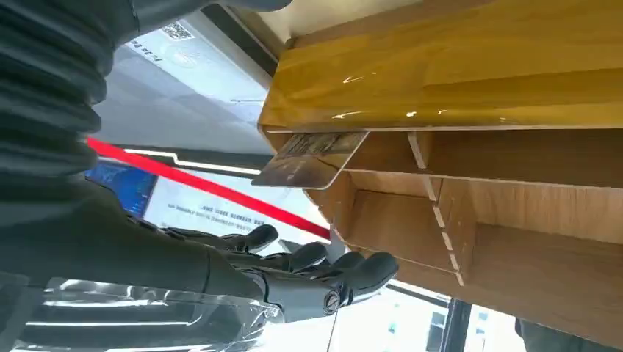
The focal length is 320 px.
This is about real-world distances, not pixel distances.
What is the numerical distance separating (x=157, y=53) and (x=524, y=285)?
11.67 inches

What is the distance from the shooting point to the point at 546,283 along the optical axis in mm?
202

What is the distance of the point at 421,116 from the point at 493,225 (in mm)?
145

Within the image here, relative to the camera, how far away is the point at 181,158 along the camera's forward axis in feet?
15.762

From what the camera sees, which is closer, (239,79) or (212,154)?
(239,79)

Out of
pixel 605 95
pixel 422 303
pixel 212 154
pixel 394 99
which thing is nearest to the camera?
pixel 605 95

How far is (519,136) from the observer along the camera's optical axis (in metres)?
0.138

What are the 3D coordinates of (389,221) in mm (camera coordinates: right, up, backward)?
(63, -35, -259)

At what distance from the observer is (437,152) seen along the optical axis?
0.155 metres

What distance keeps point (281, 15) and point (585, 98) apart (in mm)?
163

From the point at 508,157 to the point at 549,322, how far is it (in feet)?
0.425

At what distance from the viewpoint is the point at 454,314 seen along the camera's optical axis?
2923 millimetres

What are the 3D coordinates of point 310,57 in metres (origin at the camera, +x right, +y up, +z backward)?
(-0.001, 0.074, -0.193)

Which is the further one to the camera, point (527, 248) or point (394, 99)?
point (527, 248)

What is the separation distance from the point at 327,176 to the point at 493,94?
71 millimetres

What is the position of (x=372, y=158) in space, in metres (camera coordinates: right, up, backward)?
(0.034, 0.011, -0.178)

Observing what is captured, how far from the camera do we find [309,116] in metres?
0.175

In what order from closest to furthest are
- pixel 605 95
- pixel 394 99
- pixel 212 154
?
pixel 605 95
pixel 394 99
pixel 212 154

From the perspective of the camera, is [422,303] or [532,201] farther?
[422,303]

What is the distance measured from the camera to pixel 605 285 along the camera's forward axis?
186 millimetres

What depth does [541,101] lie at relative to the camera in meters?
0.107

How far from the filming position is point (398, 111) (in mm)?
140

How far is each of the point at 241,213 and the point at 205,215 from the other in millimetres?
649
